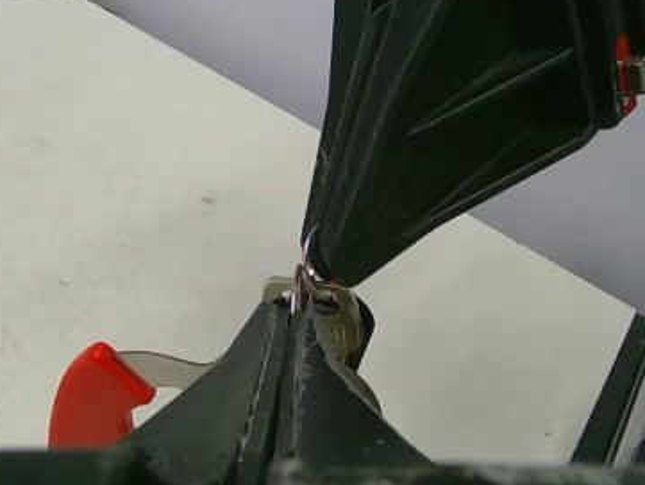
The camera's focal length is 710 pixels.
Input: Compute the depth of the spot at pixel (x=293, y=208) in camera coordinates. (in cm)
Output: 57.4
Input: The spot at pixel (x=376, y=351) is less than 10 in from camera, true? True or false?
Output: false
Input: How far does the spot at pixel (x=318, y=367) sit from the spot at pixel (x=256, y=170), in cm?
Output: 50.7
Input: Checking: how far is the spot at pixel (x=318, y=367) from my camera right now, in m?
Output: 0.107
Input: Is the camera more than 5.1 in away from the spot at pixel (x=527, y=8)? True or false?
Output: true
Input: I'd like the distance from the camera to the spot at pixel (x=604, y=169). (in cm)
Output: 61.7
